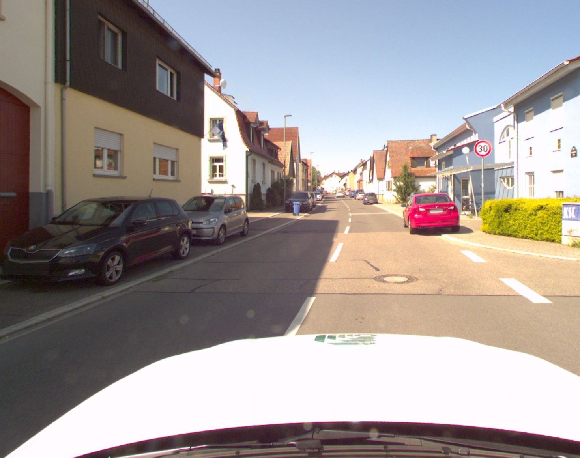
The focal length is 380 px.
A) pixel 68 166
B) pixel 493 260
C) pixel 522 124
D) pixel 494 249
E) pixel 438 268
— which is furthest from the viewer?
pixel 522 124

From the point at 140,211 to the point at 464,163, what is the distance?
19.4m

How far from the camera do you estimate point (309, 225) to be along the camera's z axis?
778 inches

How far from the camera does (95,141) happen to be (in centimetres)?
1154

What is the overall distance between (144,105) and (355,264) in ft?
31.6

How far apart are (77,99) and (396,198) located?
37.4m

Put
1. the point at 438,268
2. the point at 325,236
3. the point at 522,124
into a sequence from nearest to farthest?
the point at 438,268, the point at 325,236, the point at 522,124

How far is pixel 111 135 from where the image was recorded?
12252 millimetres

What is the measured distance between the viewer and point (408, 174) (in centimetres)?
4215

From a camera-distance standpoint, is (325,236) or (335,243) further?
(325,236)

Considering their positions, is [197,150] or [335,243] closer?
[335,243]

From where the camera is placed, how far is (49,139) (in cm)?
970

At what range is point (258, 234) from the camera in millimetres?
14781

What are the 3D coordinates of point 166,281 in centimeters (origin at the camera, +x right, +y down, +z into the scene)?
(-212, 89, 729)

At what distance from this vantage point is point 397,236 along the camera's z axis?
1323 centimetres

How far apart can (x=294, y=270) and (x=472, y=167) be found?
59.8ft

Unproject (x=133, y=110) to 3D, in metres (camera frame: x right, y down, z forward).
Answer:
(-5.07, -3.93, 13.19)

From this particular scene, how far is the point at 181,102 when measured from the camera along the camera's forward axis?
16.6 metres

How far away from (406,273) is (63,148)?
8.77 m

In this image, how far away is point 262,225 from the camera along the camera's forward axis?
1897 centimetres

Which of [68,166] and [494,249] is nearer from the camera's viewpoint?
[494,249]

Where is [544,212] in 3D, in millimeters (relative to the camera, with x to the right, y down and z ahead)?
(7218, -433, 9942)

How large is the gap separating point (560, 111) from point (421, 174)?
99.6ft
